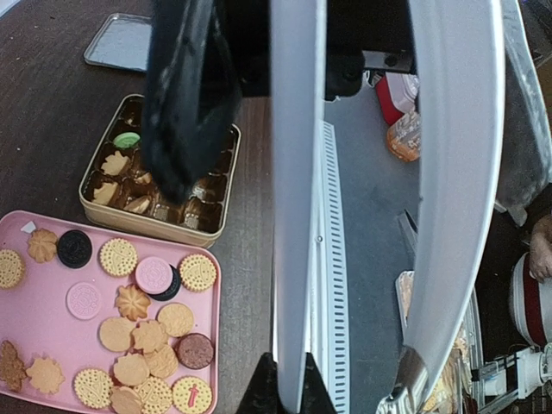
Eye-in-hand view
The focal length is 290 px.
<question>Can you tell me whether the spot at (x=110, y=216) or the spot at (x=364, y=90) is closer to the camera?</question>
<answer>the spot at (x=110, y=216)</answer>
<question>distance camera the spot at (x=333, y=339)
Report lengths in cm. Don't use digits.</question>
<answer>forty centimetres</answer>
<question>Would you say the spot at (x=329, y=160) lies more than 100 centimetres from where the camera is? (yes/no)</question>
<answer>no</answer>
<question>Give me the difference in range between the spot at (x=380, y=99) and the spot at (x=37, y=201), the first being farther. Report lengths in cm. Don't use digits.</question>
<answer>forty-six centimetres</answer>
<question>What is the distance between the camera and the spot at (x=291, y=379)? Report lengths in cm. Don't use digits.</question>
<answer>six centimetres</answer>
